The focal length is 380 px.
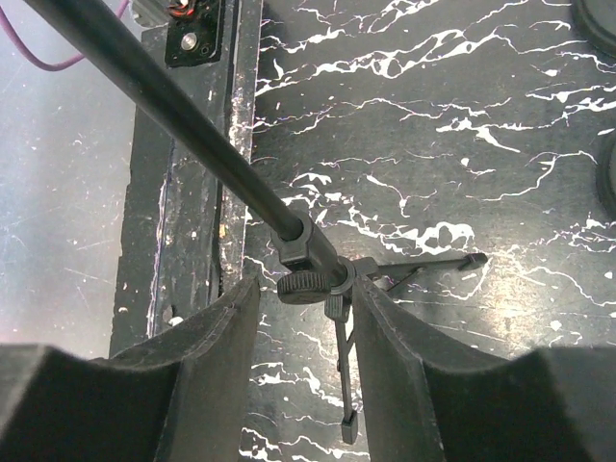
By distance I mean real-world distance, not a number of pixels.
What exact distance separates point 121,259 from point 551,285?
407mm

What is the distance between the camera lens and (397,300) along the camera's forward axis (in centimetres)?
30.5

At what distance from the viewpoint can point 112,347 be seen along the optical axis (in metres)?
0.40

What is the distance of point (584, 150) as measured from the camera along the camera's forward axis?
272mm

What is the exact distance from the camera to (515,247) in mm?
280

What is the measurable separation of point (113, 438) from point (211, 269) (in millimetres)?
340

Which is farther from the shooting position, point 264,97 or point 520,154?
point 264,97

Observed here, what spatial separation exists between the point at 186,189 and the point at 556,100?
1.121ft

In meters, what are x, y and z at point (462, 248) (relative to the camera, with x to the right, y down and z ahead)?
(0.120, 0.011, 0.293)

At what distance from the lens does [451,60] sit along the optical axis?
0.31 m

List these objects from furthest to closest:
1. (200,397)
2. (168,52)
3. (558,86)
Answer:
(168,52) → (558,86) → (200,397)

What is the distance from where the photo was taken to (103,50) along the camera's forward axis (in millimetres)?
76

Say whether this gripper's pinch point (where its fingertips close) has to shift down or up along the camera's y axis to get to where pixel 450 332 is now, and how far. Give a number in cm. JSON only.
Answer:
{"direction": "down", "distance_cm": 5.5}

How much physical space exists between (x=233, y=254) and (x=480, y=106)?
0.26 meters

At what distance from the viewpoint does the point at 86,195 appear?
1.468 feet

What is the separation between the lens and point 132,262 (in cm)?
40.7

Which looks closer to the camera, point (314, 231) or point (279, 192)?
point (314, 231)

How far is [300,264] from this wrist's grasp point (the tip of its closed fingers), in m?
0.009

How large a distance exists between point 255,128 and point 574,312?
30.9 centimetres

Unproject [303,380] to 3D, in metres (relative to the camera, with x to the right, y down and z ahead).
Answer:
(-0.004, 0.125, 0.324)

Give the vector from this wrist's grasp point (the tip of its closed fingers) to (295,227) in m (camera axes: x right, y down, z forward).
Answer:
(-0.003, -0.023, 0.000)

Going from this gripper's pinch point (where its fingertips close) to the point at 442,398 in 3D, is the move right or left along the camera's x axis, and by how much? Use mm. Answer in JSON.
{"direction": "right", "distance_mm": 20}

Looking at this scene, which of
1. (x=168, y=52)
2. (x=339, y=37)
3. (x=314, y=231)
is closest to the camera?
(x=314, y=231)

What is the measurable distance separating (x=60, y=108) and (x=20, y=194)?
126 millimetres

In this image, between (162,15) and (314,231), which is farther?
(162,15)

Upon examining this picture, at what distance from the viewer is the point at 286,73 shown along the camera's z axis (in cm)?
37.0

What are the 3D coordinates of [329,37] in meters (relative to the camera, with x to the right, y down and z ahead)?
(0.020, -0.189, 0.358)
